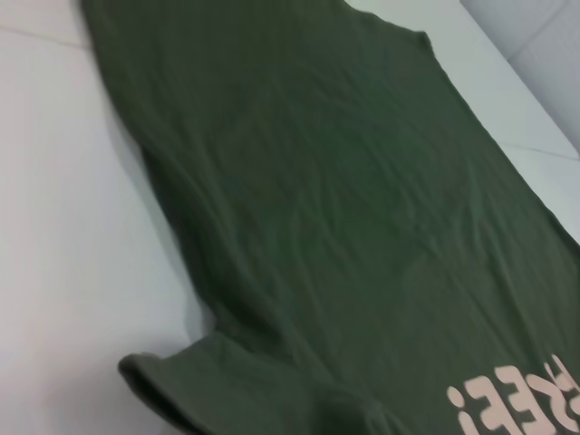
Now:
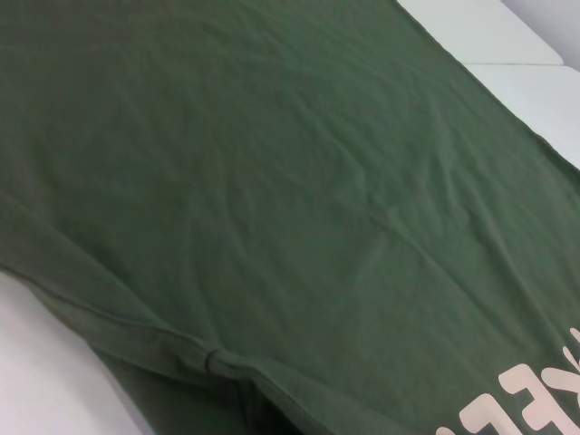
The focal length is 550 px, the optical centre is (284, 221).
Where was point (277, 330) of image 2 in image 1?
[350, 295]
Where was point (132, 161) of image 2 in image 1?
[263, 162]
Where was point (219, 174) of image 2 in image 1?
[317, 184]
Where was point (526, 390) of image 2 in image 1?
[513, 383]
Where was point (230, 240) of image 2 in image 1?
[322, 230]
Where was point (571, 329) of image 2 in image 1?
[552, 355]
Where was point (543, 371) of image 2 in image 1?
[527, 375]
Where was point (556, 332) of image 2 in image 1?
[542, 353]
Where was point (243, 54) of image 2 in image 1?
[335, 102]
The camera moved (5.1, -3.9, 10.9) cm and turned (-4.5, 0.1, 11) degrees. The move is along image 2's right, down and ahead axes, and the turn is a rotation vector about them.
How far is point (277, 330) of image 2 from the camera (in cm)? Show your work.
Match in image 1: (350, 295)
Lens distortion: small
Without the rotation = (350, 295) rotated by (4.5, -0.1, -11) degrees = (357, 238)
Shift in y = 238 - 330 = -92 px
Pixels from centre = 238 - 221 = 17 px
Depth = (focal length * move down - pixels from centre * move ahead) / shift = (550 * (-3.9) - 17 * 10.9) / (-92) = (-2145 - 185.3) / (-92) = -2330.3 / (-92) = 25.3 cm
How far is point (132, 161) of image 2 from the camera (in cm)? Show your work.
Match in image 1: (263, 162)
Lens distortion: small
Without the rotation = (263, 162) rotated by (4.5, -0.1, -11) degrees = (247, 123)
Shift in x = 247 - 132 = 115 px
Pixels from centre = 247 - 284 = -37 px
Depth = (focal length * move right - pixels from centre * move ahead) / shift = (550 * 5.1 - (-37) * 10.9) / 115 = (2805 - (-403.3)) / 115 = 3208.3 / 115 = 27.9 cm
